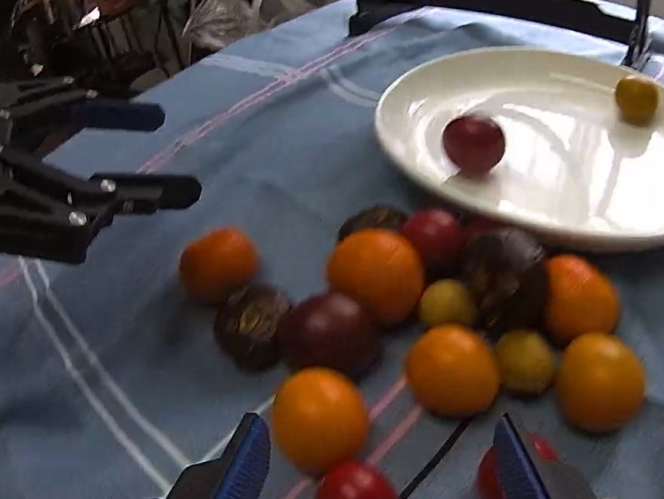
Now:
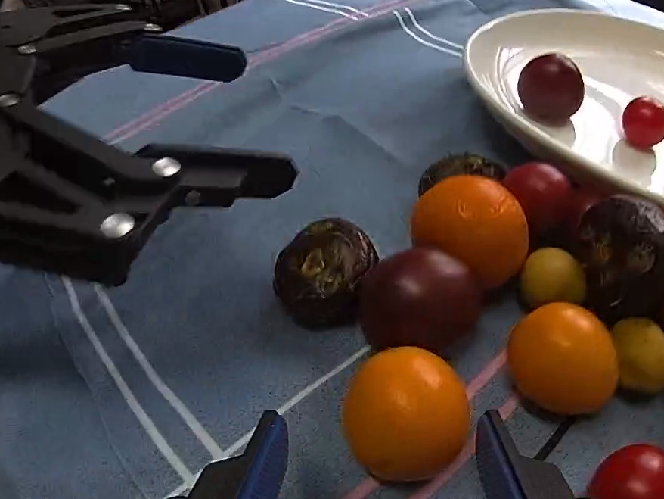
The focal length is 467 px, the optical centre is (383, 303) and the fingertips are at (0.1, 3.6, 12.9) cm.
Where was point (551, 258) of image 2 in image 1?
[443, 289]
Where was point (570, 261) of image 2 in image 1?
[460, 290]
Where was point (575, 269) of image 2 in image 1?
[464, 296]
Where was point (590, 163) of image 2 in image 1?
[474, 203]
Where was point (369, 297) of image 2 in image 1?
[288, 338]
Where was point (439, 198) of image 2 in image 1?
[342, 252]
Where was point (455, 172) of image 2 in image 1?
[363, 226]
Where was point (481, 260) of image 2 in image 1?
[377, 299]
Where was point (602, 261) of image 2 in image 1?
[481, 288]
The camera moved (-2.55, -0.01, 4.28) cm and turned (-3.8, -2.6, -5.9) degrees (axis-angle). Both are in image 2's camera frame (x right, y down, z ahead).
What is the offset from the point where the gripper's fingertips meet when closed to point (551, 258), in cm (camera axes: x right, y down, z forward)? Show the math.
Same point in image 1: (443, 289)
Lens distortion: too large to triangulate
Depth ≈ 16.4 cm
Right of the camera ≈ 6.2 cm
Down from the camera ≈ -1.7 cm
From the fingertips = (right, down, depth) - fingertips = (6.2, -1.7, 16.4) - (0.1, 3.6, 12.9) = (6.1, -5.3, 3.5) cm
Is that point where the fingertips would close? no
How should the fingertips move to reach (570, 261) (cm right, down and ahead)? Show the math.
Same point in image 1: (460, 290)
Lens distortion: too large to triangulate
Depth ≈ 16.4 cm
Right of the camera ≈ 7.0 cm
Down from the camera ≈ -1.6 cm
From the fingertips = (right, down, depth) - fingertips = (7.0, -1.6, 16.4) - (0.1, 3.6, 12.9) = (6.9, -5.2, 3.5) cm
Is that point where the fingertips would close? no
